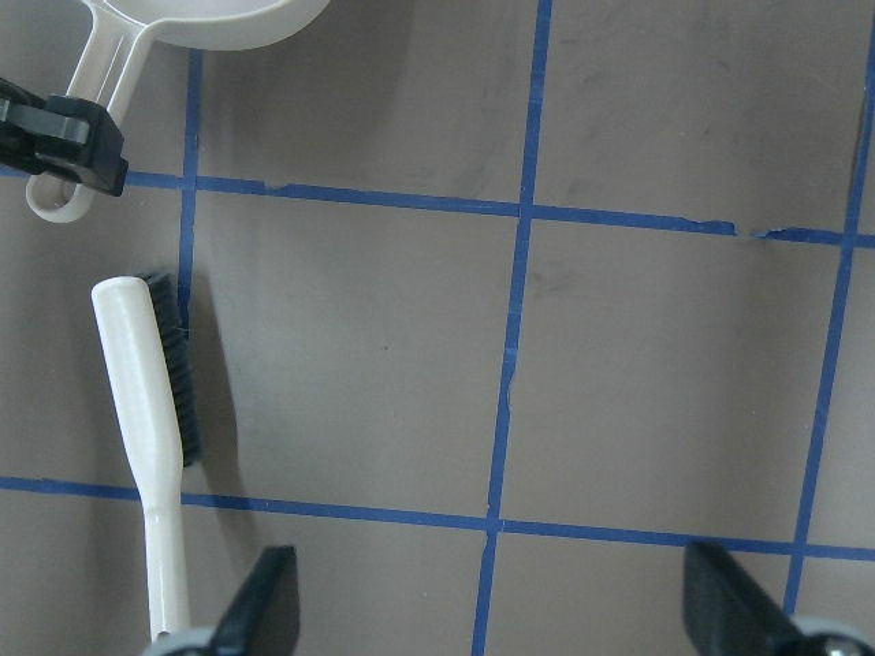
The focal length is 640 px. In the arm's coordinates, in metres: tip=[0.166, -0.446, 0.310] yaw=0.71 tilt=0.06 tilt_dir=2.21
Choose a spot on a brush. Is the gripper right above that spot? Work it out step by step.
Brush: pixel (134, 308)
Going straight down, the gripper lands at: (458, 387)
Error right in the image: about -0.212 m
Error up in the image: about 0.065 m
Image right, in the arm's axes = (cos(yaw), sin(yaw)) = (cos(0.71), sin(0.71)) = (0.758, 0.652)
Image up, in the arm's axes = (-sin(yaw), cos(yaw)) = (-0.652, 0.758)
Move = error right * image right + error up * image up = -0.212 * (0.758, 0.652) + 0.065 * (-0.652, 0.758) = (-0.203, -0.089) m
New position = tip + move = (0.166, -0.446) + (-0.203, -0.089) = (-0.037, -0.535) m
Length of the move = sqrt((-0.203)^2 + (-0.089)^2) = 0.222 m
Lined up (within 0.02 m)? 0.222 >= 0.02, so no
